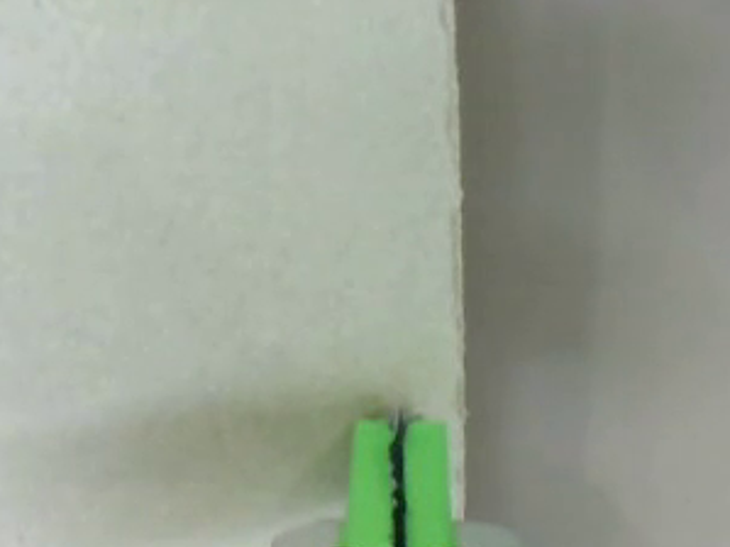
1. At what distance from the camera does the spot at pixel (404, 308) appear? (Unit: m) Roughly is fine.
0.13
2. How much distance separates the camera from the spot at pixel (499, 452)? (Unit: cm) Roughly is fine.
22
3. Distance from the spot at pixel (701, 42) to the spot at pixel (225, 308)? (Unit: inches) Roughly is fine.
5
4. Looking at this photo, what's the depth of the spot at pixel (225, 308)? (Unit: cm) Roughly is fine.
13
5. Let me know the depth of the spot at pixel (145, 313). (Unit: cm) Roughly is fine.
13
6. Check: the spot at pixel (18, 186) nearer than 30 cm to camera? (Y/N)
Y
